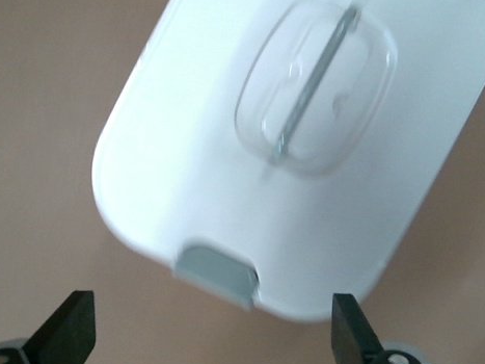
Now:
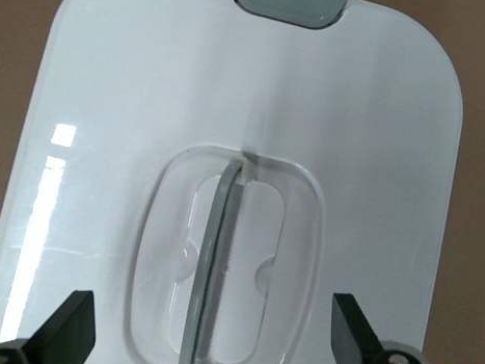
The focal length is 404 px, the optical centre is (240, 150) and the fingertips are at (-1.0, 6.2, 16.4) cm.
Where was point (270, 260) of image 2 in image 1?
[346, 95]
